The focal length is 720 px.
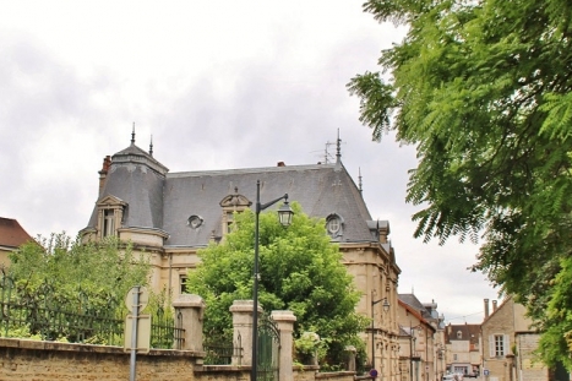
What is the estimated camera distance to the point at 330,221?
48.0 metres

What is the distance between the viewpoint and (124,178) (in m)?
49.8

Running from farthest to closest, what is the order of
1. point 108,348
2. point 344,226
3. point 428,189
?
point 344,226
point 108,348
point 428,189

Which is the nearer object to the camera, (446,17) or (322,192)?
(446,17)

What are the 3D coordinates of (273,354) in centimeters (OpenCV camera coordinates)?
(-35, 458, 2016)

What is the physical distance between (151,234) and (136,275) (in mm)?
15862

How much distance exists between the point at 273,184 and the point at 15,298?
41976 millimetres

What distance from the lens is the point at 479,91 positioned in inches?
297

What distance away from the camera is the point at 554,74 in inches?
325

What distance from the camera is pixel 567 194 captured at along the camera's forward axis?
815cm

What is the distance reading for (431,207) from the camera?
946cm

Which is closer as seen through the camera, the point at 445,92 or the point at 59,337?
the point at 445,92

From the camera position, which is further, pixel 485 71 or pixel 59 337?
pixel 59 337

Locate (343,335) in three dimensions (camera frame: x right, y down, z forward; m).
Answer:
(2.49, 6.29, 31.59)

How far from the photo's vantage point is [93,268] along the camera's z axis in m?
30.3

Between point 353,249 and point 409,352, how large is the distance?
21.7 metres

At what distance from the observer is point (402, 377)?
2288 inches

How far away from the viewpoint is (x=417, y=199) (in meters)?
9.48

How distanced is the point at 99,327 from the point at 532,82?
7.47m

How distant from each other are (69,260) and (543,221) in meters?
25.5

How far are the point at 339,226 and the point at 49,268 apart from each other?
2240cm

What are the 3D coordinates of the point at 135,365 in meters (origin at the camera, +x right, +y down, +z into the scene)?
(-2.46, 2.85, 11.65)

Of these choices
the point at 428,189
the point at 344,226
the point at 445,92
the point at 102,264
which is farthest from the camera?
the point at 344,226
